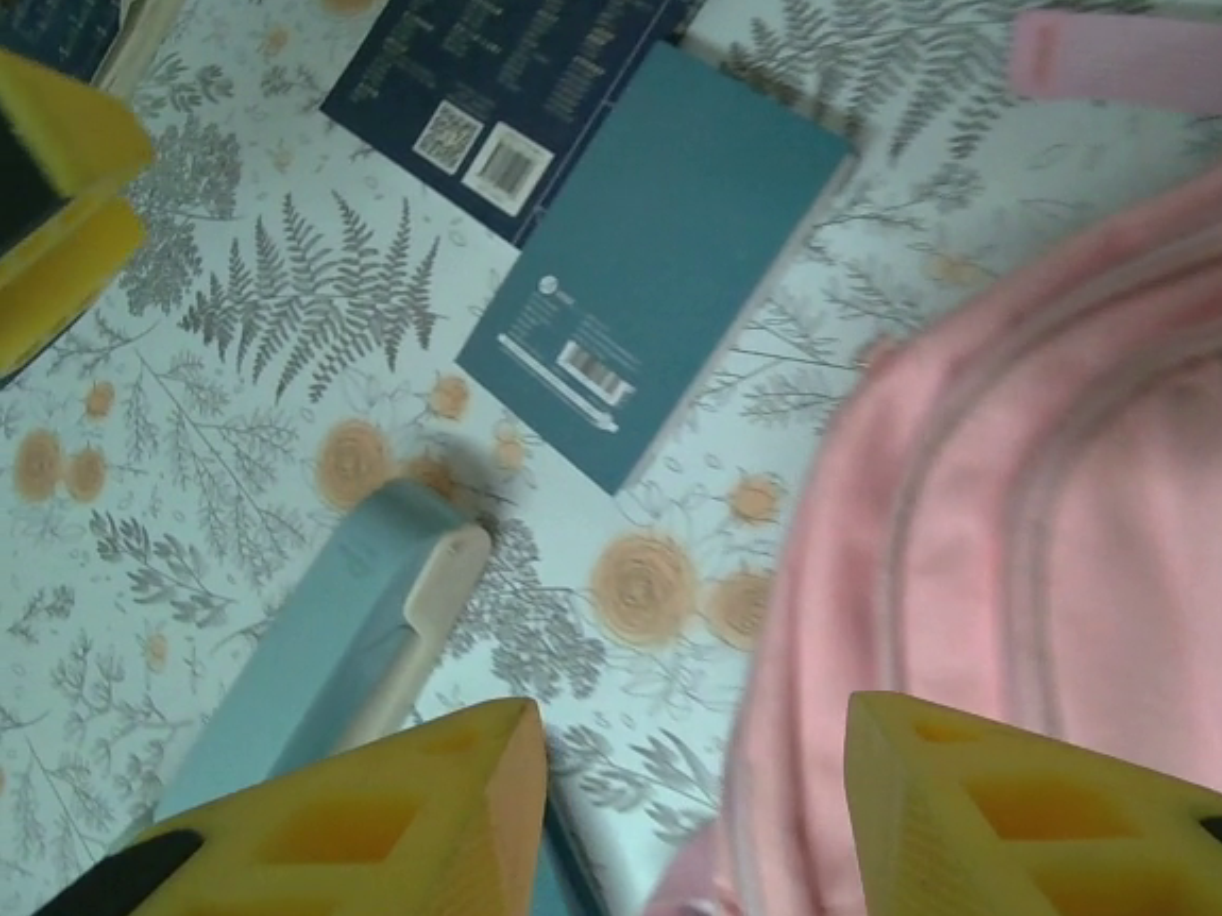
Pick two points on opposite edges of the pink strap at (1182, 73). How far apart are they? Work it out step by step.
Real size ≈ 2.9 cm
Endpoints: (1180, 110), (1187, 23)
Size in the image = √((1187 - 1180)² + (110 - 23)²) = 87 px
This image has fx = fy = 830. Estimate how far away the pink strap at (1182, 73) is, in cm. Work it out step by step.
Distance from the camera = focal length × real size / size in the image = 830 × 2.9 / 87 = 27.7 cm
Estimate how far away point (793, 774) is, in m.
0.197
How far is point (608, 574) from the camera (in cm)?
30.9
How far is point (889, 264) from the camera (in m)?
0.286
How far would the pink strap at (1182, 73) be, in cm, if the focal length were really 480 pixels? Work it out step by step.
Distance from the camera = focal length × real size / size in the image = 480 × 2.9 / 87 = 16.0 cm
